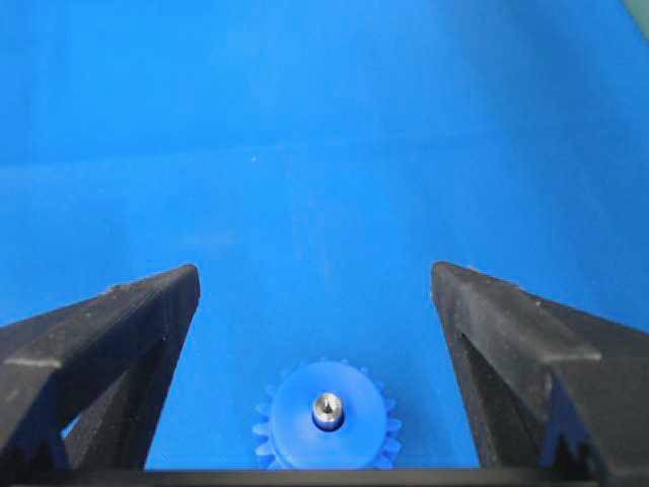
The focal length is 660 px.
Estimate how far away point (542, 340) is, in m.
0.094
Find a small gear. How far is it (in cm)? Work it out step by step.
Position in the image: (327, 416)
Opposite edges: (259, 413), (390, 413)
Size in pixels = 390 - 259 = 131 px
Actual size ≈ 5.5 cm
Distance = focal length * actual size / size in pixels = 660 * 5.5 / 131 = 27.7 cm
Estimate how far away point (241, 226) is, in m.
0.364
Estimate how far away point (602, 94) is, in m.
0.426
